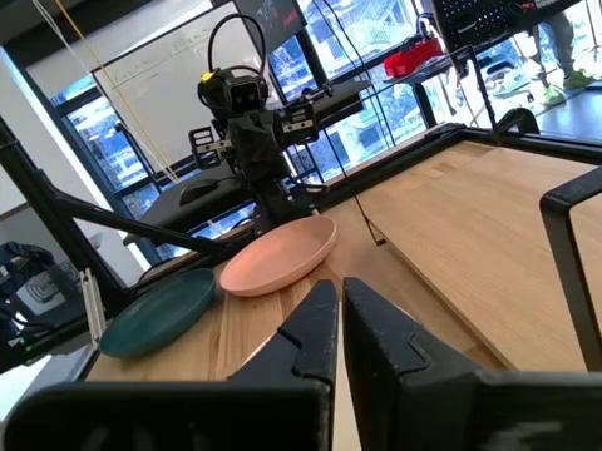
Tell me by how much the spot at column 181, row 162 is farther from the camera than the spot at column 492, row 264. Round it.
The spot at column 181, row 162 sits 301 cm further back.

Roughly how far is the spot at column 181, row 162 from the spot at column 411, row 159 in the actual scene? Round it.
approx 287 cm

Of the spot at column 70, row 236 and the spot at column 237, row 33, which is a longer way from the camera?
The spot at column 237, row 33, it's more distant.

